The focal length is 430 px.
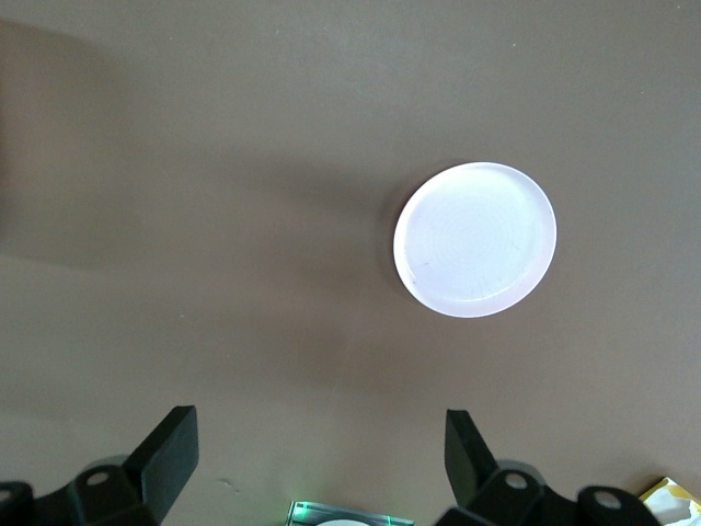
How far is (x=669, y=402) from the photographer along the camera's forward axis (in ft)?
1.890

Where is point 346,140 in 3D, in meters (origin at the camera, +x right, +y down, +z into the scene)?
(-0.007, -0.135, 0.462)

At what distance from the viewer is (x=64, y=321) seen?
1.787ft

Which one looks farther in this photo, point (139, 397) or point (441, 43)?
point (139, 397)

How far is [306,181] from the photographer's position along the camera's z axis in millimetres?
477

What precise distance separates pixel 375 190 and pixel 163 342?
1.111ft

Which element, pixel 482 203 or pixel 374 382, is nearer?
pixel 482 203

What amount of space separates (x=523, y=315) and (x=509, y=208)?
142 mm

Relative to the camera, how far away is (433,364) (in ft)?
1.835

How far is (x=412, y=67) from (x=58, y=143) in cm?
39.5

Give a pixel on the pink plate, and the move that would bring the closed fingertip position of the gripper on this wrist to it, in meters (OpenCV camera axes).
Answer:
[474,238], offset (0.153, -0.091, 0.331)

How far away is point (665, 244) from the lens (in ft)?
1.634

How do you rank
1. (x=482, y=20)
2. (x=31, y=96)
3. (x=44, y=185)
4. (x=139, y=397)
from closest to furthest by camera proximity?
(x=482, y=20) → (x=31, y=96) → (x=44, y=185) → (x=139, y=397)

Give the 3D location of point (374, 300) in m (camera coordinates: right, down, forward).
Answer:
(0.026, 0.045, 0.528)

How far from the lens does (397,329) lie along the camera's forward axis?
541mm

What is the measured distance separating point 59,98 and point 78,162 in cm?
6.8

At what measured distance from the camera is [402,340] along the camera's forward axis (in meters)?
0.547

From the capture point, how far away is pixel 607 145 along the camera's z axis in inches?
18.10
